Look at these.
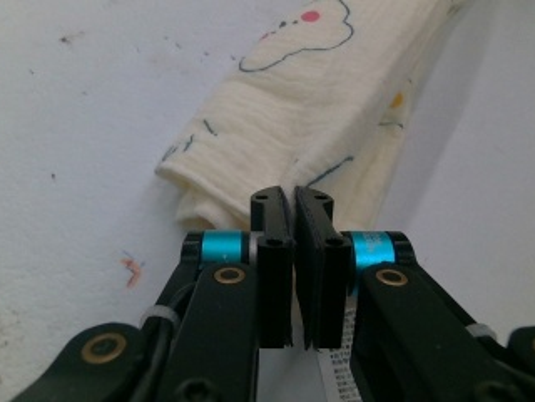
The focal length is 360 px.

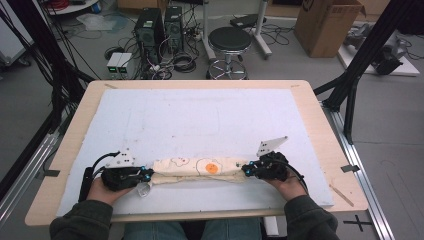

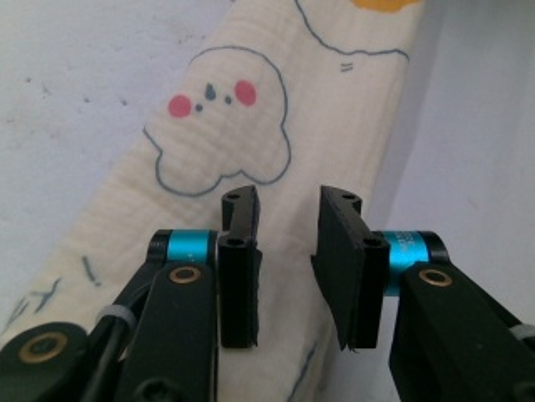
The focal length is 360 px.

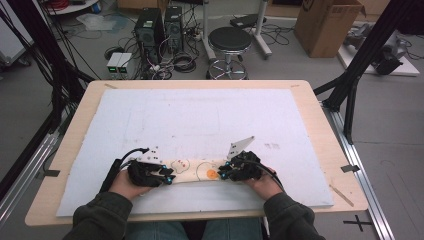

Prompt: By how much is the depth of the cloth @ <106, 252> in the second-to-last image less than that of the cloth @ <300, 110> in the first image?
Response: 4.8 cm

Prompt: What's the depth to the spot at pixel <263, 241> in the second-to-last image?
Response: 10.0 cm

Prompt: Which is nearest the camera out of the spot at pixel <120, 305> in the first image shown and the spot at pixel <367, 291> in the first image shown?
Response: The spot at pixel <367, 291> in the first image shown

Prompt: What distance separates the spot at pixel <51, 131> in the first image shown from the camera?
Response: 15.4 cm

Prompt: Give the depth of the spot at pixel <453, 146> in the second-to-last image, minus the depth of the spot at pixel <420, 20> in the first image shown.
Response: -2.9 cm

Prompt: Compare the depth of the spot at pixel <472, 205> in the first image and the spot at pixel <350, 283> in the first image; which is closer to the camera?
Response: The spot at pixel <350, 283> in the first image

